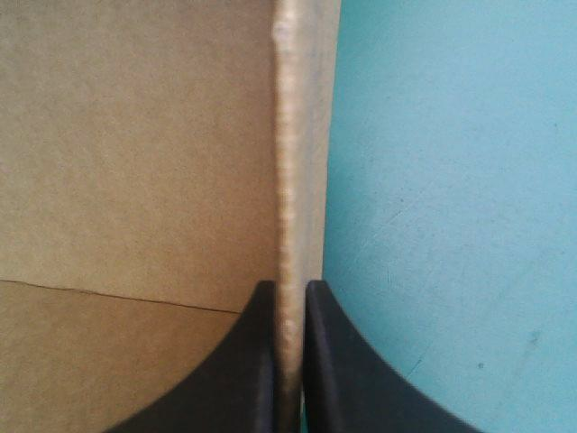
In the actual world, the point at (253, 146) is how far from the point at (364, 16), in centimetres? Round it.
Approx. 22 centimetres.
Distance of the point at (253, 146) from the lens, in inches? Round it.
Approx. 7 inches.
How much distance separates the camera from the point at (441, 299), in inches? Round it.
Approx. 12 inches.
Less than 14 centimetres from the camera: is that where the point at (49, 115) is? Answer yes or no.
No.
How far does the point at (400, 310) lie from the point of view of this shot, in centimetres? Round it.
Approx. 30 centimetres.
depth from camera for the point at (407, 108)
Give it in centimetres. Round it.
Approx. 33 centimetres.
